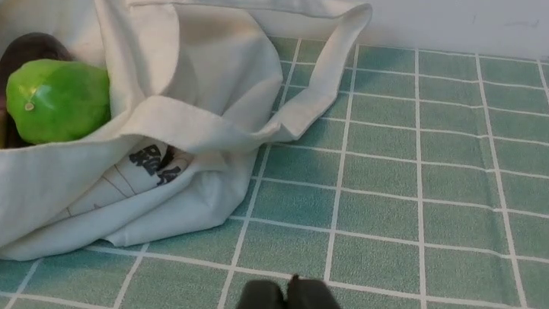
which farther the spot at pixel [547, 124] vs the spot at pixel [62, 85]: The spot at pixel [547, 124].
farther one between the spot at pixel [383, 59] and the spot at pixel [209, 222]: The spot at pixel [383, 59].
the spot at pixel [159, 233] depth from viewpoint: 0.320 meters.
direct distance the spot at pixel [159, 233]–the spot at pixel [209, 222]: 0.025 meters.
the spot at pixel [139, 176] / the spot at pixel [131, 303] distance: 0.056 meters.
